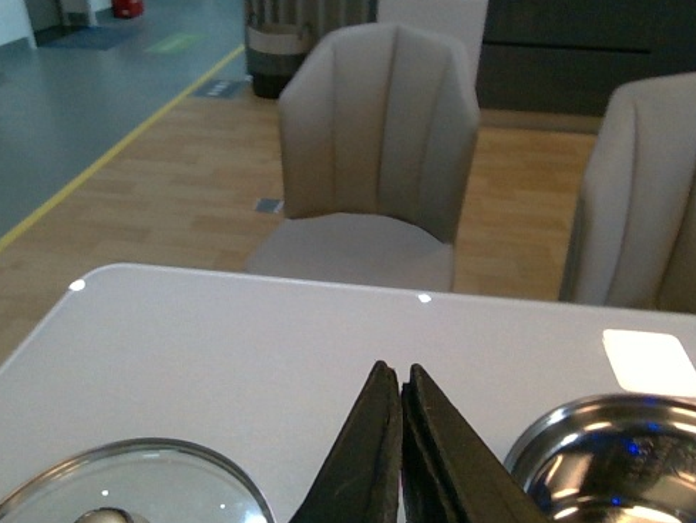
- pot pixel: column 668, row 489
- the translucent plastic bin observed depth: Not in view.
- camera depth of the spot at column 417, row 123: 137.1 centimeters.
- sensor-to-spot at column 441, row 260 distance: 134.1 centimeters.
